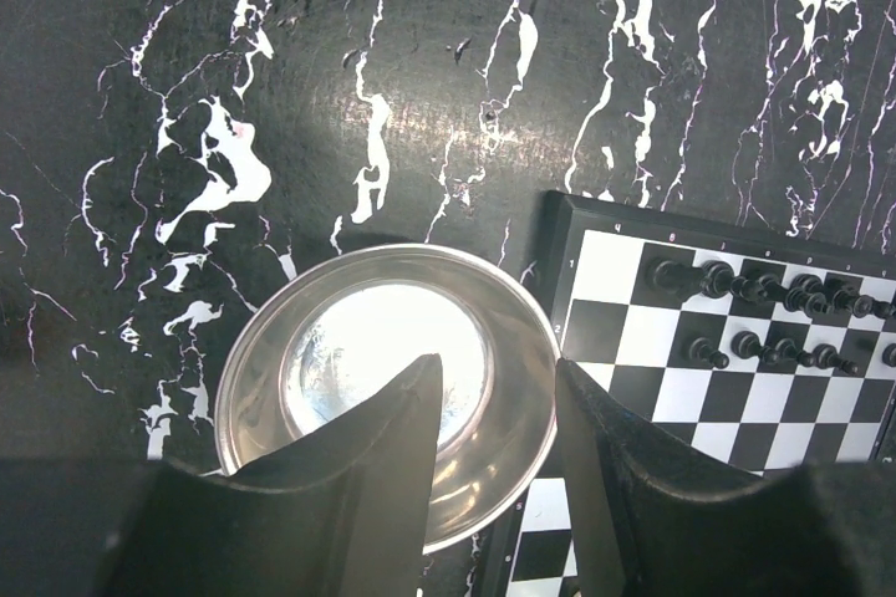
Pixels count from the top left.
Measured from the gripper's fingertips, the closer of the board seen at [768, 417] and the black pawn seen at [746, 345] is the black pawn.
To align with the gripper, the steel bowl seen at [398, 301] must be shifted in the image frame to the right.
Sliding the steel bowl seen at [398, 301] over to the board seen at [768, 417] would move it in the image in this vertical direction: down.
